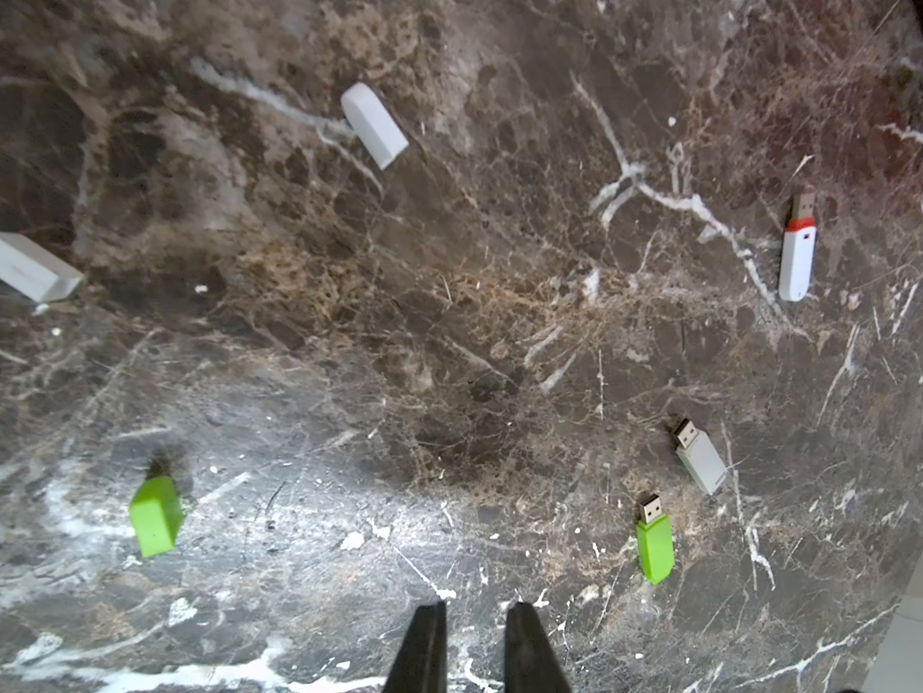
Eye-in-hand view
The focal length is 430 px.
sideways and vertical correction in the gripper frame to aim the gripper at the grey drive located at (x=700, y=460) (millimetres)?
right by 132 / down by 62
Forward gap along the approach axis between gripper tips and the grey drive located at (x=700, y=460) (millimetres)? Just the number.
142
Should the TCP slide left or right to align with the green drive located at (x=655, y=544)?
right
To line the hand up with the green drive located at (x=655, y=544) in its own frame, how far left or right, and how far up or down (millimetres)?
right by 106 / down by 103
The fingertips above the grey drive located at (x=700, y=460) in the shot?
no
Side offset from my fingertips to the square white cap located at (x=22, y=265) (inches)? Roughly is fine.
left by 4
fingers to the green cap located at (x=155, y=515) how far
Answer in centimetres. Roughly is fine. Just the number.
10
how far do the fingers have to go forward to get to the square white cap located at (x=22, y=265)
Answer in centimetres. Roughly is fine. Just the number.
4
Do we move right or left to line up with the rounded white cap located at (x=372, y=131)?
left
